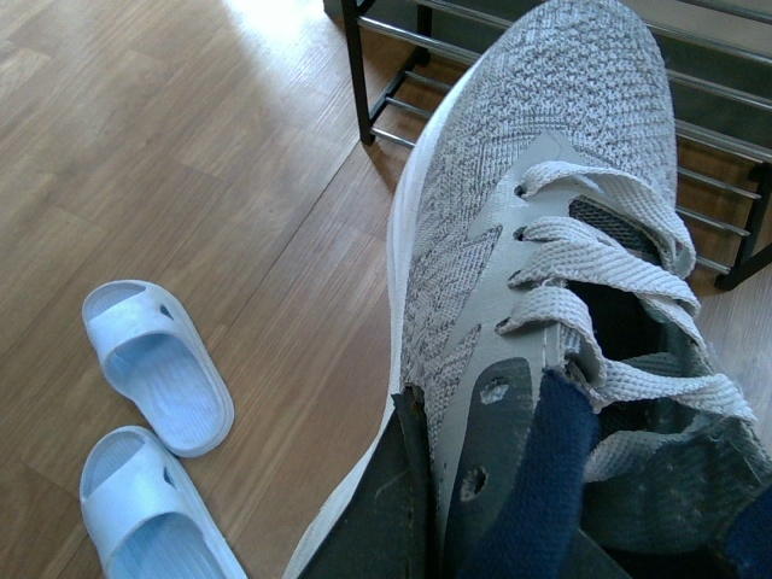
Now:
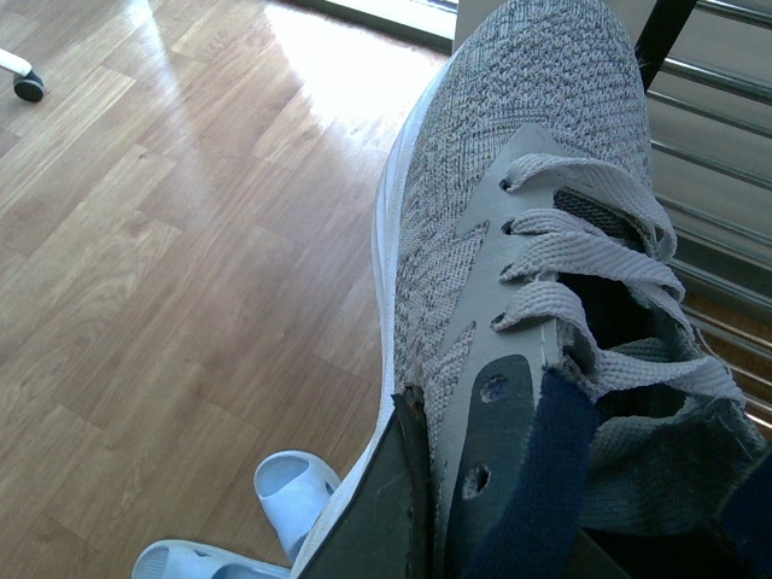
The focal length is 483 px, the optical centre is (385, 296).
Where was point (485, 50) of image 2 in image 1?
moved
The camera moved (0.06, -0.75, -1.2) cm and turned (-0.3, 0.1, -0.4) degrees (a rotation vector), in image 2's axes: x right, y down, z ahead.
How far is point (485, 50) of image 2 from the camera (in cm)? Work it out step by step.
Same point in image 1: it moved, so can't triangulate
Depth by eye: about 13.4 cm
